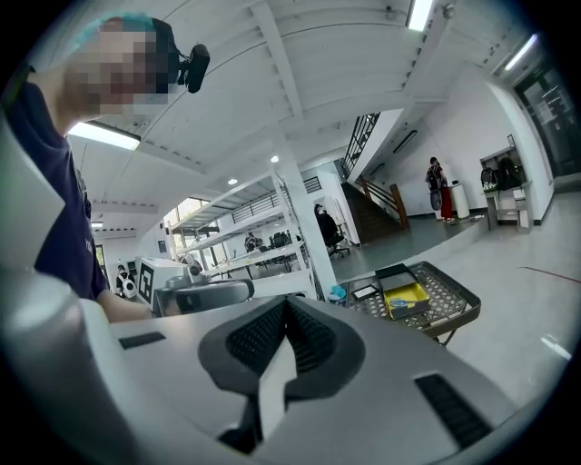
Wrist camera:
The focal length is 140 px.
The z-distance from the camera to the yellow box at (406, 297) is 1.8ft.
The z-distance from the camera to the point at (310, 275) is 5.5ft.
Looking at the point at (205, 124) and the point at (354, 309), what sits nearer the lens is the point at (354, 309).
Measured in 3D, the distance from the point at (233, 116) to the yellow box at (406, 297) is 8.2ft.
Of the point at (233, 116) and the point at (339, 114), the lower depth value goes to the point at (233, 116).
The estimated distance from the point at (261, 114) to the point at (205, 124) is 2.6ft.
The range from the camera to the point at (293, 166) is 6.0ft.
